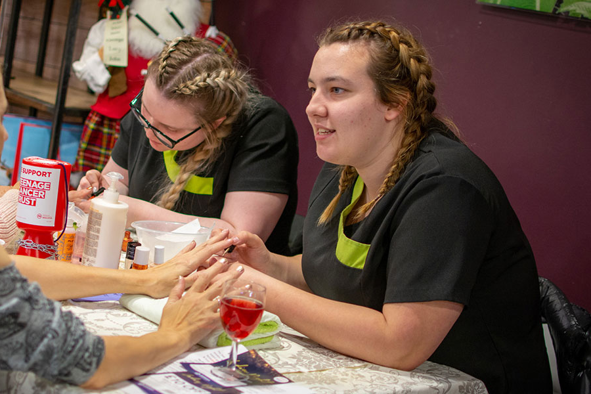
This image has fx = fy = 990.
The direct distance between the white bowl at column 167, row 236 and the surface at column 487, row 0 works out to one hundred thirty-two centimetres.
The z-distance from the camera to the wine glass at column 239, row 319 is one hundred sixty-four centimetres.
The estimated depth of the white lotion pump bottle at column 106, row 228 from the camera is one hundred ninety-seven centimetres.
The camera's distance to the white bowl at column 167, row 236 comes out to two hundred seven centimetres.
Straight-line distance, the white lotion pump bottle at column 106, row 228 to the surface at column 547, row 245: one hundred thirty-three centimetres.
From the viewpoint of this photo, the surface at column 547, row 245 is two hundred sixty-seven centimetres away.
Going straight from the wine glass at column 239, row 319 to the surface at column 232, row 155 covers ninety-five centimetres.
